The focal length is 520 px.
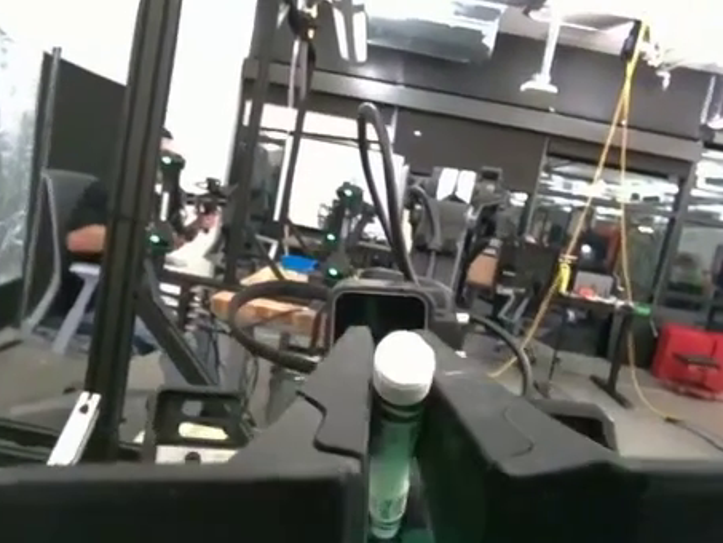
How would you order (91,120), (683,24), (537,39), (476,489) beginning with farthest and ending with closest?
(537,39) > (683,24) > (91,120) > (476,489)

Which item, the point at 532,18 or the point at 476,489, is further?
the point at 532,18

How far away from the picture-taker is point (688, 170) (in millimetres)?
4583

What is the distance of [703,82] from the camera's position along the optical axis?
4.464m

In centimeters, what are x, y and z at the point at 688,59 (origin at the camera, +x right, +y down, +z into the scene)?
(275.6, -178.2, 437.9)

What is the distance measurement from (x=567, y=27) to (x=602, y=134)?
94.9 centimetres

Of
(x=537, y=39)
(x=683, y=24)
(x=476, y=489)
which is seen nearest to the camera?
(x=476, y=489)

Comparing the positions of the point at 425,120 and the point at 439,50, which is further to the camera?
the point at 425,120

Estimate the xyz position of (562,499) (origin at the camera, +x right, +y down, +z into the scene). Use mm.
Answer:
(19, 22, 49)

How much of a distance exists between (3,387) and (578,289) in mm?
4009

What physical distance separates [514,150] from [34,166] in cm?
362.7

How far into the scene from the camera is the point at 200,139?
368.5 cm

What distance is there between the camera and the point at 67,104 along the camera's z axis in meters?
3.195

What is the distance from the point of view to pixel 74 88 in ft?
10.574

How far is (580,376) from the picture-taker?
450.2 cm

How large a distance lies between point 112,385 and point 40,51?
2987 millimetres

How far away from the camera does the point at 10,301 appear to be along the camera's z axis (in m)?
3.277

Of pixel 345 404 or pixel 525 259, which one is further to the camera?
pixel 525 259

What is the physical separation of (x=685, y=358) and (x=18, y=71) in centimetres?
534.2

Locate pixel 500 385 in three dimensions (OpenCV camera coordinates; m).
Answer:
(0.021, 0.018, 0.081)

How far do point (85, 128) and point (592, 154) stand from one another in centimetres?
401.5

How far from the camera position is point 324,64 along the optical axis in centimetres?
441.7

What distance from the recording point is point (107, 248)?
0.540 meters
